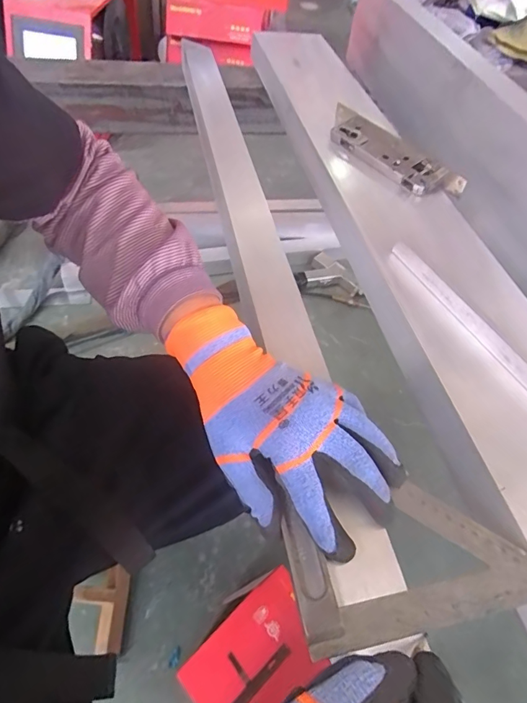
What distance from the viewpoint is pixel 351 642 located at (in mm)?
257

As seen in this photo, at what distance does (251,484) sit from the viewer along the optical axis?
0.290 meters

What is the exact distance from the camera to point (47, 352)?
1.540 feet

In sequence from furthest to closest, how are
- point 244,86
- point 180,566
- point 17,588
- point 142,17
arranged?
point 142,17
point 244,86
point 180,566
point 17,588

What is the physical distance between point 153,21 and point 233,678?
221.2 centimetres

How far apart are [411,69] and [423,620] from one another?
2.740ft

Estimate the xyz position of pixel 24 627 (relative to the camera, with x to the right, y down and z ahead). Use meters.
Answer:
(-0.174, 0.201, 0.315)

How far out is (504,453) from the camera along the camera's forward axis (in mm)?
344

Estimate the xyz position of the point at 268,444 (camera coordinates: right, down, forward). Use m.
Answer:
(0.003, 0.059, 0.275)

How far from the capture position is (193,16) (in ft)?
5.414

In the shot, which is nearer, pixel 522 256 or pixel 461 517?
pixel 461 517

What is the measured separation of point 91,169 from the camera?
350mm

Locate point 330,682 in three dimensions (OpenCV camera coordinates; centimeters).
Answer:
(2.9, 14.3, 18.7)

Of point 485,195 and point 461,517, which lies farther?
point 485,195

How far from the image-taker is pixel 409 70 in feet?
2.504

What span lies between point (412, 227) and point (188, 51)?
59.0 centimetres

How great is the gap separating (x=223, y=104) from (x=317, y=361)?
1.697ft

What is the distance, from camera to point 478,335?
420 mm

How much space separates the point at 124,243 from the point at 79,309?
32.74 inches

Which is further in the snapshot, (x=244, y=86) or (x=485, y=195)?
(x=244, y=86)

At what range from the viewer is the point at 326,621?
0.258m

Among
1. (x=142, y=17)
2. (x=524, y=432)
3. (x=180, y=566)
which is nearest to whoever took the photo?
(x=524, y=432)

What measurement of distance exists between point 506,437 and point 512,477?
34 millimetres
